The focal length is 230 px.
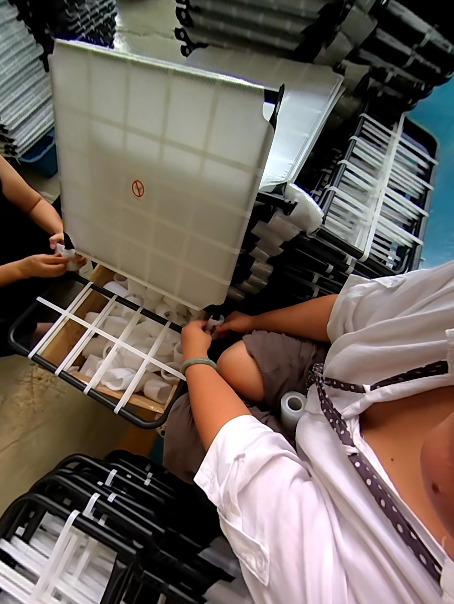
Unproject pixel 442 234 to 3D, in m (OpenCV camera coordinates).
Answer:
(1.136, -0.357, 1.213)

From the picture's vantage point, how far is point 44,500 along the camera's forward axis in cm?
45.3

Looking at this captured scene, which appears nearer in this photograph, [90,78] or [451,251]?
[90,78]

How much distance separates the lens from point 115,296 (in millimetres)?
708

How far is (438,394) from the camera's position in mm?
202

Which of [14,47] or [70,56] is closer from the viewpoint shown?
[70,56]

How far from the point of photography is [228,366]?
0.470m

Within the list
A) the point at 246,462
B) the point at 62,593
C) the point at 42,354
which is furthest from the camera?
the point at 42,354

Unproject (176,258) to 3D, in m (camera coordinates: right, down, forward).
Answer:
(-0.124, -0.109, 0.567)

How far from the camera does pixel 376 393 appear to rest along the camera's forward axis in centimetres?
24.4

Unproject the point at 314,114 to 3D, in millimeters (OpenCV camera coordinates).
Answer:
(219, -472, 577)

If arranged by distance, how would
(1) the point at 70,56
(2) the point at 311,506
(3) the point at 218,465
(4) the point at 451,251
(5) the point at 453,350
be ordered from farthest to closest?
(4) the point at 451,251 > (1) the point at 70,56 > (3) the point at 218,465 > (2) the point at 311,506 > (5) the point at 453,350

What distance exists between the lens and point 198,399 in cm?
39.3

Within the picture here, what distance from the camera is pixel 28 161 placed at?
4.607ft

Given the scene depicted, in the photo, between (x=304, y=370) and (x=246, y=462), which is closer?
(x=246, y=462)

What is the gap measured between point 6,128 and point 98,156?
4.353ft

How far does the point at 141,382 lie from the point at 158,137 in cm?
64.2

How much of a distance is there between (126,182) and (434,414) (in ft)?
2.166

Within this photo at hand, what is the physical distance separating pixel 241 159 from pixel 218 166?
4.7cm

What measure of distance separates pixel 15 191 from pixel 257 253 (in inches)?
31.16

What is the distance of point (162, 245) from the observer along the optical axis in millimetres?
570

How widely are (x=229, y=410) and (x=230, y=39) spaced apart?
3.664ft

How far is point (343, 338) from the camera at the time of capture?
34.3 centimetres
